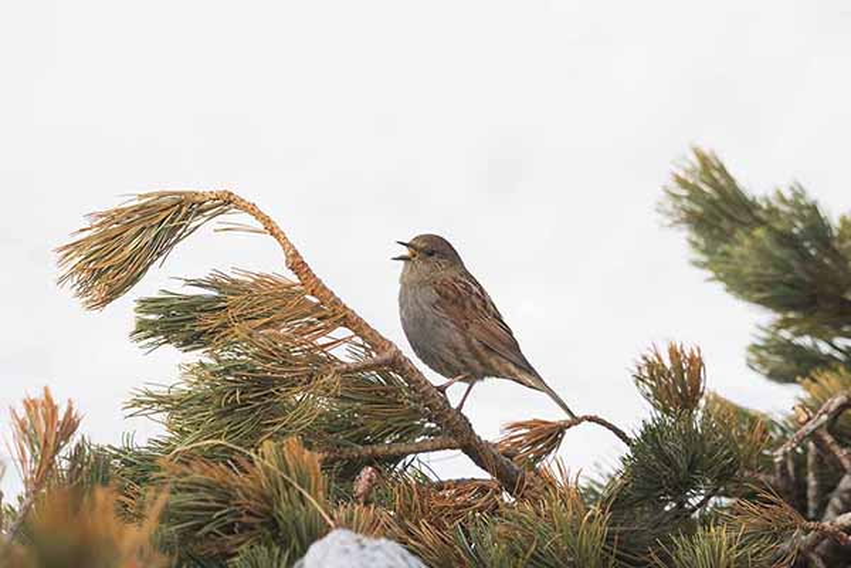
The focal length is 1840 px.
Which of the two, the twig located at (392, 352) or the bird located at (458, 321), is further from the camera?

the bird

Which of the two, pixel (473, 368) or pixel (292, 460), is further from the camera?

pixel (473, 368)

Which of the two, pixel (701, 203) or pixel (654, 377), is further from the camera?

pixel (701, 203)

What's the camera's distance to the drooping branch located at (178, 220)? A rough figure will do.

90 centimeters

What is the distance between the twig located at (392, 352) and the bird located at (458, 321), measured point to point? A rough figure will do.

29 centimeters

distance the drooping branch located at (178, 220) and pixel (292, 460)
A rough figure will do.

21 centimeters

